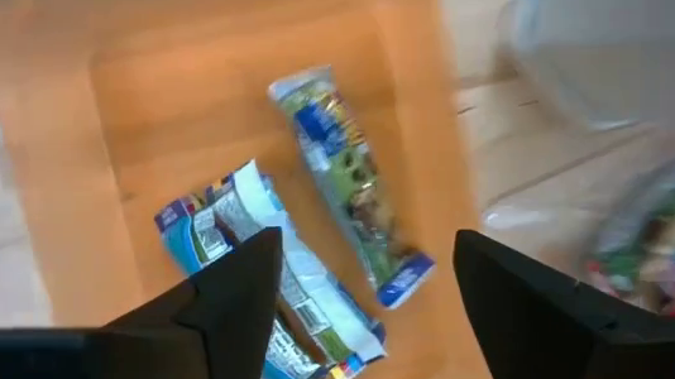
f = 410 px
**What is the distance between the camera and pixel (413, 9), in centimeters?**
Somewhere near 23.7 centimeters.

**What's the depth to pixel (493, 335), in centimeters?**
Close to 8.5 centimeters.

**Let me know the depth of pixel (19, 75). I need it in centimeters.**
Roughly 22.1 centimeters from the viewpoint.

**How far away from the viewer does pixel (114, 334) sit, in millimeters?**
I'd say 38 millimeters.

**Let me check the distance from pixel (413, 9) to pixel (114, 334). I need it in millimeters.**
I'd say 241 millimeters.

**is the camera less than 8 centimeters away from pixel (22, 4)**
No.

